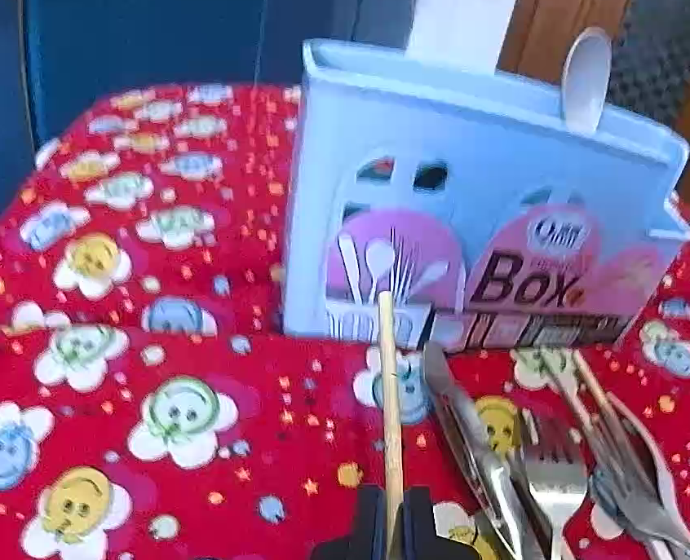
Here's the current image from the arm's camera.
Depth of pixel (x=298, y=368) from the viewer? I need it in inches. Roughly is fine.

approximately 8 inches

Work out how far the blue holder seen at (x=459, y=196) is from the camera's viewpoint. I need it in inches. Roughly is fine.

approximately 7 inches

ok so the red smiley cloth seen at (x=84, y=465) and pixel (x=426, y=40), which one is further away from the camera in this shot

pixel (x=426, y=40)

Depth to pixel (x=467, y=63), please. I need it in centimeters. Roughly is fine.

approximately 144 centimeters

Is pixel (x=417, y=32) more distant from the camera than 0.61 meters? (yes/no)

yes

